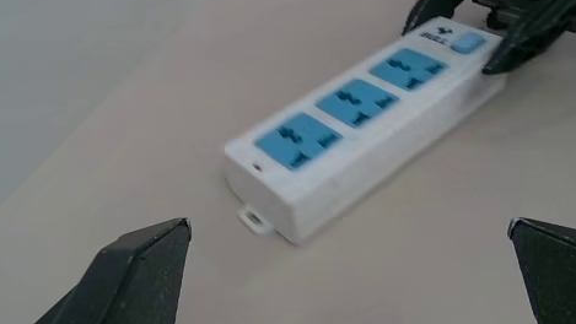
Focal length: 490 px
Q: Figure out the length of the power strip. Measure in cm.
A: 17.7
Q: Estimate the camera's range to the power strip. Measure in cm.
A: 24.5
